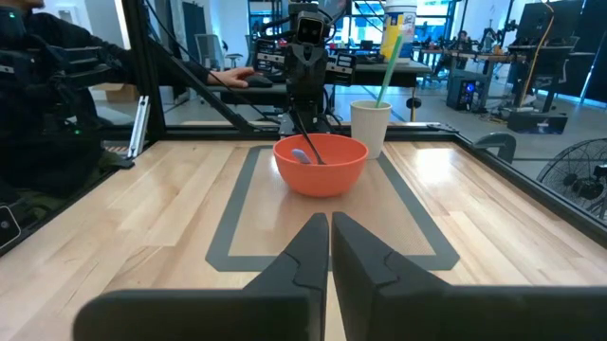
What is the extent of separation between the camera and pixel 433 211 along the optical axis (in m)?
0.451

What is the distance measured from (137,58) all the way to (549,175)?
2.029 m

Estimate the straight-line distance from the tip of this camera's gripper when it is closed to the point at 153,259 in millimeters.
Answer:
314

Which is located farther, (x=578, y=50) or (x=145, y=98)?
(x=578, y=50)

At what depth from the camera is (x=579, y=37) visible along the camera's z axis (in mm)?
3910

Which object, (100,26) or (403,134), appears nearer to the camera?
(403,134)

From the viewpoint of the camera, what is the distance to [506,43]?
454.5cm

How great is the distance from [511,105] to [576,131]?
819mm

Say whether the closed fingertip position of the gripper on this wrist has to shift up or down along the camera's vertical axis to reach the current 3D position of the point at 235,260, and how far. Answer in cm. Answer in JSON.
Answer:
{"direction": "down", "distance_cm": 8.3}

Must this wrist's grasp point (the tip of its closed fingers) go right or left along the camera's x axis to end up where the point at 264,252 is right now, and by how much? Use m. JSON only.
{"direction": "left", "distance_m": 0.055}

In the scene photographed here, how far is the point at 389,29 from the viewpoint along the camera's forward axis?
1052 mm

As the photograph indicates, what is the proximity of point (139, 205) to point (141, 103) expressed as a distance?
33.2 centimetres

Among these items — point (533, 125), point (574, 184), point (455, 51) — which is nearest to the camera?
point (574, 184)

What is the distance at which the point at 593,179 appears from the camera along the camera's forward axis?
5.444 feet

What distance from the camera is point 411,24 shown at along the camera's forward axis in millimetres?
1027

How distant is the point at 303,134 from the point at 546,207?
1.309ft

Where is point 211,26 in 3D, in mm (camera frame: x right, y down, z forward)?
(-1515, -2461, 5166)

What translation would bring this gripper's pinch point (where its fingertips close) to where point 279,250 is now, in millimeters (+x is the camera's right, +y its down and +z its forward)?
(-37, 76, 259)

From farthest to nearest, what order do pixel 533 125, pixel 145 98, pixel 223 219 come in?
pixel 533 125 > pixel 145 98 > pixel 223 219

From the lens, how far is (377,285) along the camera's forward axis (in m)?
0.060

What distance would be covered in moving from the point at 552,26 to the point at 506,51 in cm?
53.7

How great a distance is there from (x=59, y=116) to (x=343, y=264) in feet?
2.941

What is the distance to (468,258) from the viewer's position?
357mm

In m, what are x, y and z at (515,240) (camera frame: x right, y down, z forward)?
(0.275, 0.087, 0.390)

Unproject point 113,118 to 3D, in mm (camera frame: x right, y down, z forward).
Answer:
(-509, -144, 824)

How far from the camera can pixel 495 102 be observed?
4.592m

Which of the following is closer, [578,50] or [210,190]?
[210,190]
